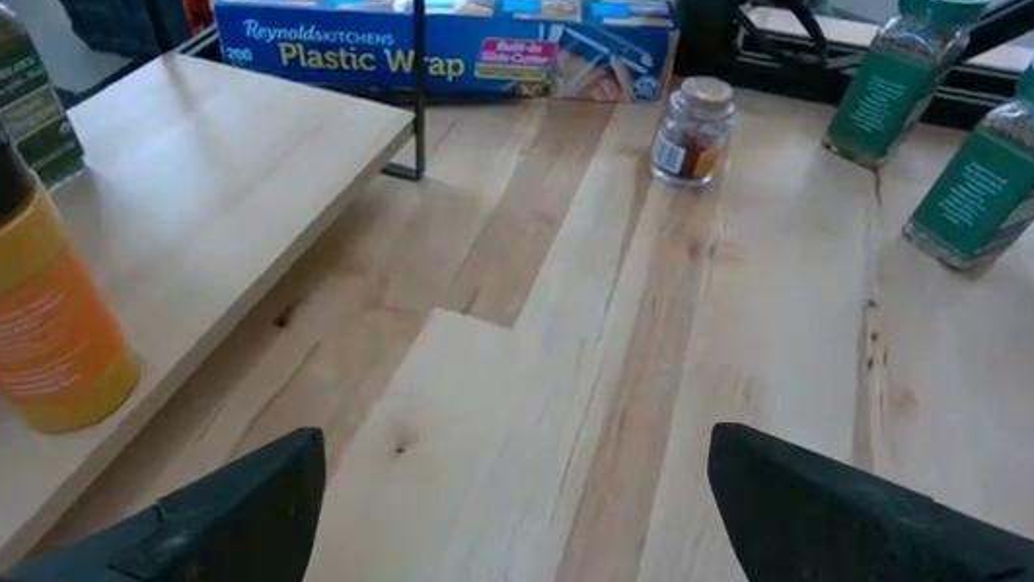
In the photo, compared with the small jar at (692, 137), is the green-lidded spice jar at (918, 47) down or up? up
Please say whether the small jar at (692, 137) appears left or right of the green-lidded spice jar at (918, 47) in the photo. left
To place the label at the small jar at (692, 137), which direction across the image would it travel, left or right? left
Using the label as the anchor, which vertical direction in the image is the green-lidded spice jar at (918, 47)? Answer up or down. up
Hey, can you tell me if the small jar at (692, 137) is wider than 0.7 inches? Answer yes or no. yes
